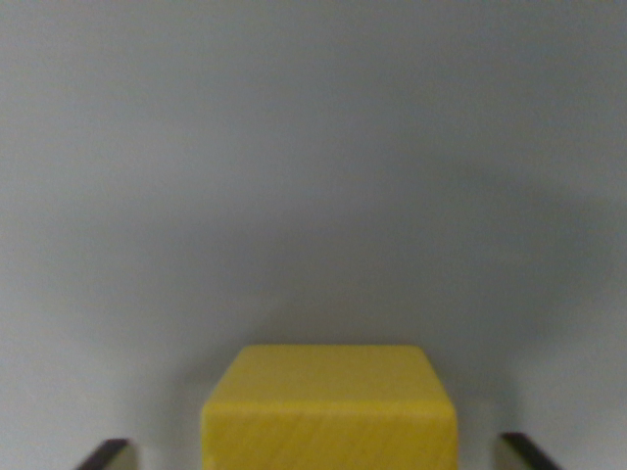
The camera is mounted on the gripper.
1. The surface at (364, 91) — depth in mm? Reply in plain English.
Depth: 134 millimeters.
2. From the viewpoint of this shot, is the surface at (532, 360) under 90 millimeters away?
no
3. Give the depth of the surface at (203, 77) relative to the camera. Measure in mm. Reply in plain English.
Depth: 135 millimeters.
4. Any idea how far the surface at (364, 91) is from the surface at (493, 422) in mm? Reply in plain English.
Close to 81 millimeters.
5. What's the range from the camera to the surface at (493, 422) in mm? Reply in plain English.
I'd say 139 millimeters.
6. how far away is the surface at (103, 305) from the camera in this shot
Measure in mm. Reply in plain English.
Close to 139 millimeters.
7. What distance separates the surface at (532, 360) from the surface at (385, 263) in mm? Reply in plain English.
Approximately 40 millimeters.
8. Work out how far the surface at (511, 277) is from the camera's viewpoint. Measure in mm. Reply in plain English.
The surface at (511, 277) sits about 136 millimeters away.
